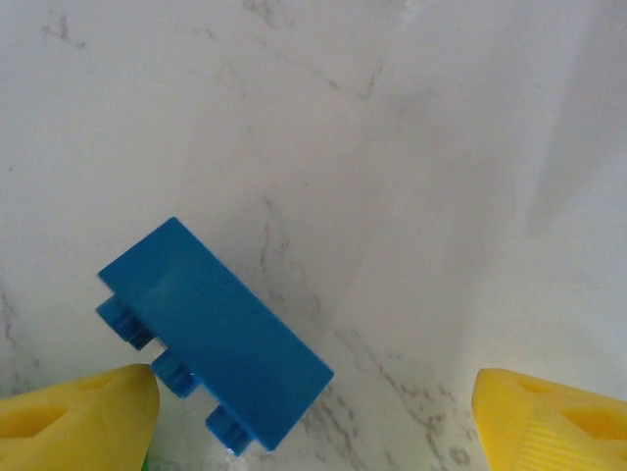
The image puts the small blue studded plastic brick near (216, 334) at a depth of 7.6 centimeters.
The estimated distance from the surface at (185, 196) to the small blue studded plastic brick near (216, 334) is 5.0 centimeters.
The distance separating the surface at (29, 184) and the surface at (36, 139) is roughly 1.4 centimeters.
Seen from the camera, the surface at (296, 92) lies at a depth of 10.9 centimeters.
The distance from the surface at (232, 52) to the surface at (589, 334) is 12.5 centimeters.
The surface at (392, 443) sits 10.3 centimeters from the camera.
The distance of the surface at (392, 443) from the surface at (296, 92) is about 10.0 centimeters.
